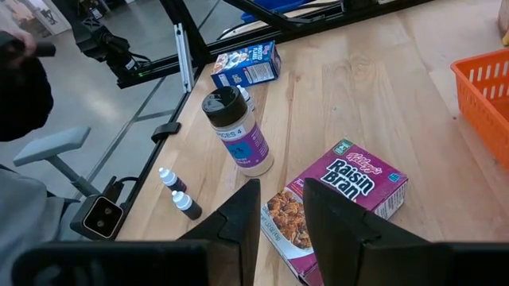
Query: How much space is there between your fingertips and the purple Raisin Bran box at 350,176 in cm? Just the number.
Result: 14.1
Query: To get my fingers lined up with the spice can at 237,130, which way and how far do I move sideways in cm? Just the number. Positive means right.
Result: -3.0
Query: How far forward of the tool tip is the spice can at 237,130, along the tool axis in cm? Just the number.
Result: 16.6
